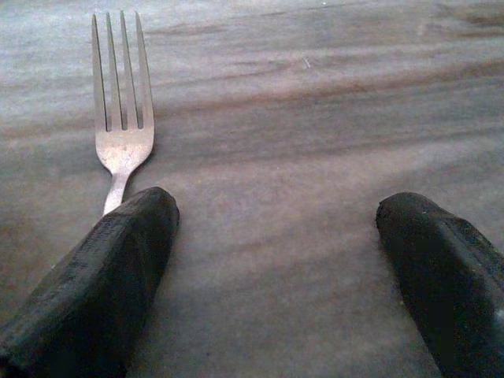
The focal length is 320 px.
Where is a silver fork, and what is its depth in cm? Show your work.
Pixel: (123, 147)
Opposite edges: (95, 113), (152, 111)
Size in the image = √((152 − 95)² + (113 − 111)²) = 57 px
Real size ≈ 2.3 cm
Distance from the camera = focal length × real size / size in the image = 320 × 2.3 / 57 = 12.9 cm
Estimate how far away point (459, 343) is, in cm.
6.4
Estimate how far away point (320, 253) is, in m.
0.093
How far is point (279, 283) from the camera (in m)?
0.087
